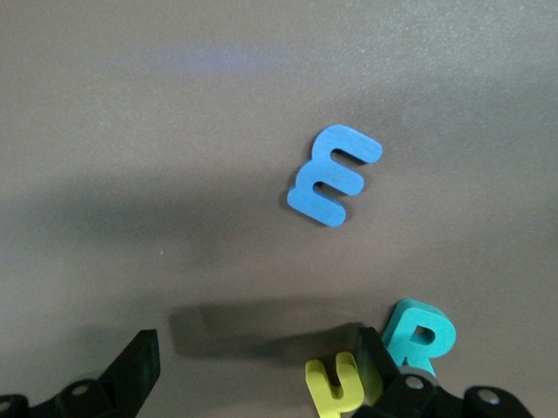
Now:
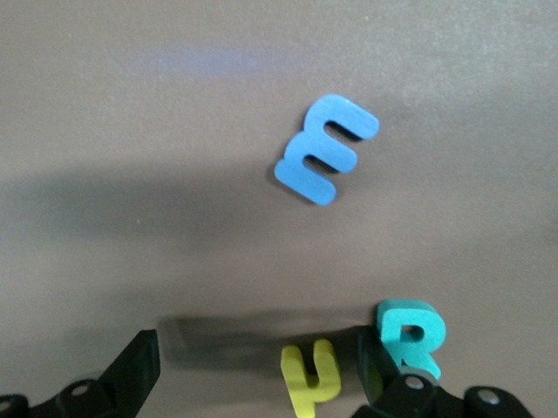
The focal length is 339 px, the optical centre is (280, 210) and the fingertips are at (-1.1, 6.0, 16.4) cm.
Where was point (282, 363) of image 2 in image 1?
[307, 376]
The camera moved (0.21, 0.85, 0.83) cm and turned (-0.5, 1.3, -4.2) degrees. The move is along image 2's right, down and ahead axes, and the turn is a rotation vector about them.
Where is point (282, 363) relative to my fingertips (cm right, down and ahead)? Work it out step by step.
In image 1: (307, 376)
Lens distortion: small, but there's too little parallax to triangulate reliably
Depth ~ 14.1 cm
Right of the camera = (x - centre x) * depth / focal length = (282 - 280) * 14.1 / 339 = 0.1 cm
Down from the camera = (y - centre y) * depth / focal length = (363 - 210) * 14.1 / 339 = 6.4 cm
From the fingertips = (right, down, depth) - fingertips = (0.1, 6.4, 14.1) - (-1.1, 6.0, 16.4) = (1.2, 0.4, -2.3) cm
Would closing now pinch that exact spot? yes
